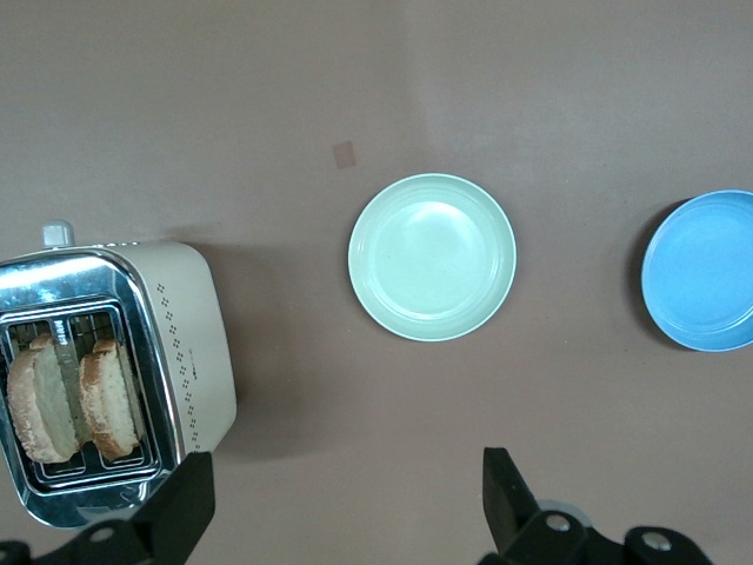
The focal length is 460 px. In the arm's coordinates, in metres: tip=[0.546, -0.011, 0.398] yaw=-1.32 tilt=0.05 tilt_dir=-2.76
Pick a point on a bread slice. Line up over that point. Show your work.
Bread slice: pixel (38, 399)
Spot straight below the gripper: (369, 293)
Offset right in the image ≈ -0.255 m
Offset up in the image ≈ -0.046 m
Image right, in the arm's axes = (cos(yaw), sin(yaw)) = (cos(-1.32), sin(-1.32)) = (0.248, -0.969)
Image up, in the arm's axes = (-sin(yaw), cos(yaw)) = (0.969, 0.248)
Move = offset right × image right + offset up × image up = -0.255 × (0.248, -0.969) + (-0.046) × (0.969, 0.248) = (-0.108, 0.236) m
Goal = tip + move = (0.546, -0.011) + (-0.108, 0.236) = (0.438, 0.225) m
Distance to move = √((-0.108)² + 0.236²) = 0.260 m
Lined up before moving (within 0.02 m)? 0.260 ≥ 0.02, so no
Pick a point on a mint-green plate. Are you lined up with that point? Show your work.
Mint-green plate: pixel (432, 240)
Spot straight below the gripper: (369, 293)
Offset right in the image ≈ 0.077 m
Offset up in the image ≈ 0.063 m
Image right, in the arm's axes = (cos(yaw), sin(yaw)) = (cos(-1.32), sin(-1.32)) = (0.248, -0.969)
Image up, in the arm's axes = (-sin(yaw), cos(yaw)) = (0.969, 0.248)
Move = offset right × image right + offset up × image up = 0.077 × (0.248, -0.969) + 0.063 × (0.969, 0.248) = (0.080, -0.059) m
Goal = tip + move = (0.546, -0.011) + (0.080, -0.059) = (0.626, -0.070) m
Distance to move = √(0.080² + (-0.059)²) = 0.099 m
Lined up (within 0.02 m)? 0.099 ≥ 0.02, so no
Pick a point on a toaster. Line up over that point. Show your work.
Toaster: pixel (145, 294)
Spot straight below the gripper: (369, 293)
Offset right in the image ≈ -0.190 m
Offset up in the image ≈ 0.028 m
Image right, in the arm's axes = (cos(yaw), sin(yaw)) = (cos(-1.32), sin(-1.32)) = (0.248, -0.969)
Image up, in the arm's axes = (-sin(yaw), cos(yaw)) = (0.969, 0.248)
Move = offset right × image right + offset up × image up = -0.190 × (0.248, -0.969) + 0.028 × (0.969, 0.248) = (-0.020, 0.191) m
Goal = tip + move = (0.546, -0.011) + (-0.020, 0.191) = (0.526, 0.180) m
Distance to move = √((-0.020)² + 0.191²) = 0.192 m
Lined up before moving (within 0.02 m)? 0.192 ≥ 0.02, so no
